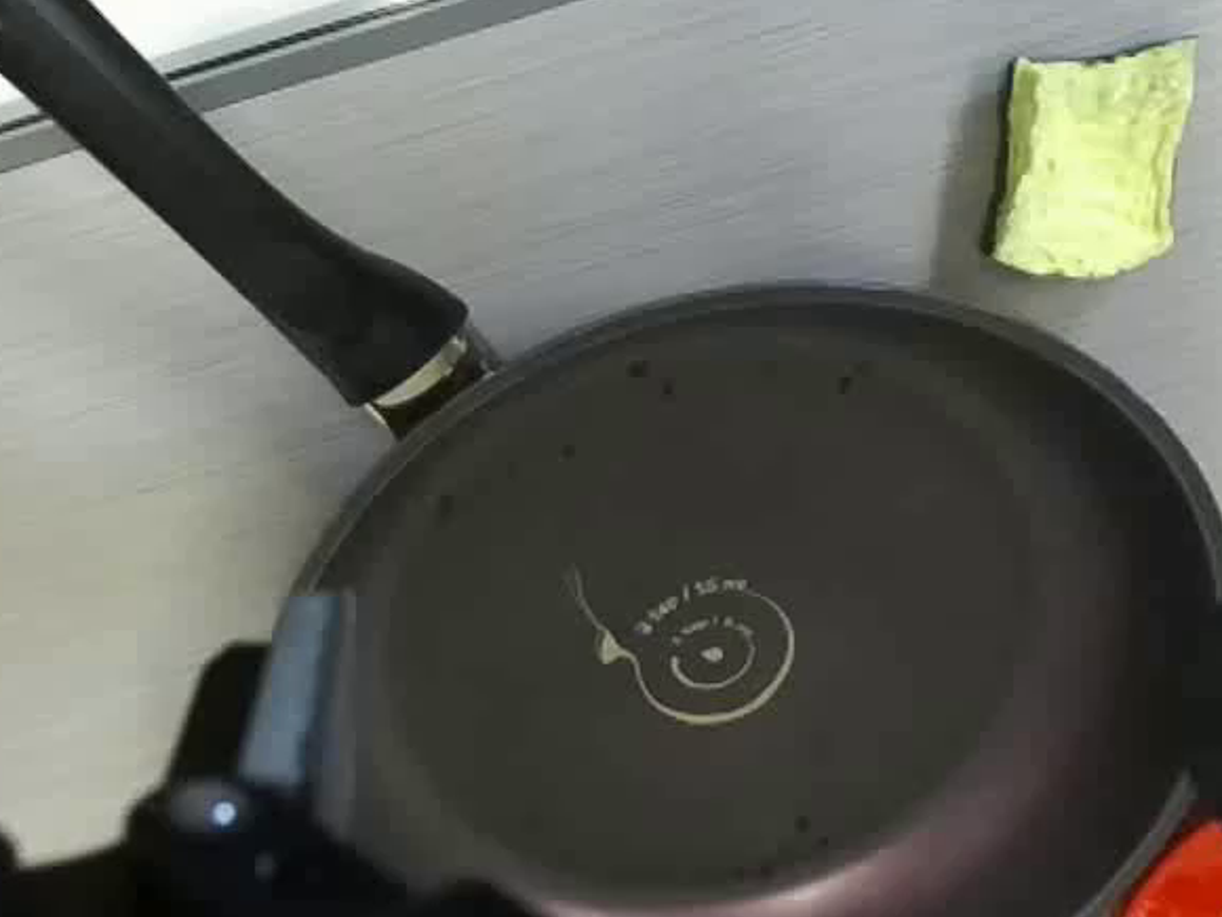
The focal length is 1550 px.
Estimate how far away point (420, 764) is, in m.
0.56
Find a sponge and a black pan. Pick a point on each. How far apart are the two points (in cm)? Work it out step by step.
Sponge: pixel (1096, 112), depth ~ 44.6 cm
Black pan: pixel (778, 559), depth ~ 52.3 cm
Offset across the image ~ 15.3 cm
Depth offset = 52.3 - 44.6 = 7.7 cm
Distance = sqrt(offset across the image**2 + depth offset**2) = sqrt(15.3**2 + 7.7**2) = 17.1 cm
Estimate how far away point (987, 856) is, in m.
0.58
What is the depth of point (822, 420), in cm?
49.9
